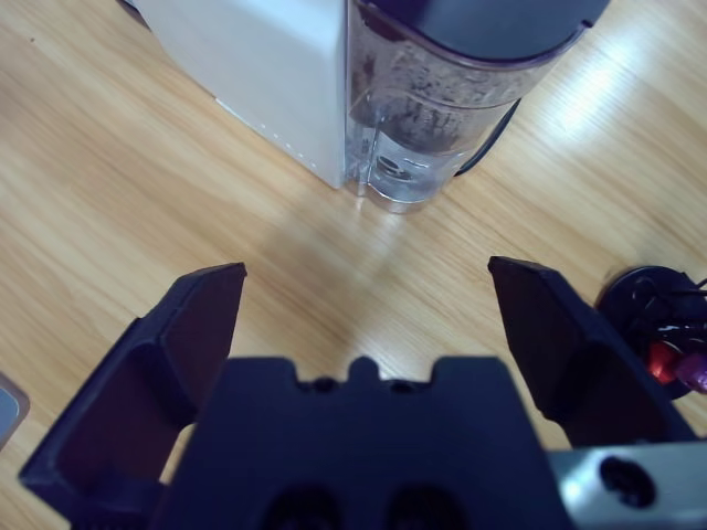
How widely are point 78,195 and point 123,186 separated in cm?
3.5

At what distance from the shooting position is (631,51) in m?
0.299

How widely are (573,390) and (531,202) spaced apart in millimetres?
238

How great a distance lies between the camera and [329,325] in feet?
0.848

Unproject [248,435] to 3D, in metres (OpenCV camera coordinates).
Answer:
(-0.016, 0.022, 0.047)

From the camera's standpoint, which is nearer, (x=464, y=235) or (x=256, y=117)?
(x=256, y=117)

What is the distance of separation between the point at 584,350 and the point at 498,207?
227mm

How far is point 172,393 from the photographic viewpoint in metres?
0.079

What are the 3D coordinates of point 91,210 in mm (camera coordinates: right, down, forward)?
(-214, -55, 255)

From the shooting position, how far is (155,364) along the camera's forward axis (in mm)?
73

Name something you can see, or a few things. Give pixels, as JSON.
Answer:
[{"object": "clear water tank", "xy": [443, 122]}]

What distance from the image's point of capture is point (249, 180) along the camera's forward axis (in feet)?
0.872

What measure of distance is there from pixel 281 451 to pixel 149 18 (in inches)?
11.54

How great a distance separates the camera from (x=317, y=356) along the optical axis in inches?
10.05

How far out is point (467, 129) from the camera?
0.477 feet

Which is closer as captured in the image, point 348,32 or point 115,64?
point 348,32

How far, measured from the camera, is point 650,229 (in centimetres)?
28.3

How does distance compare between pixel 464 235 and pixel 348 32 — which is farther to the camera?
pixel 464 235
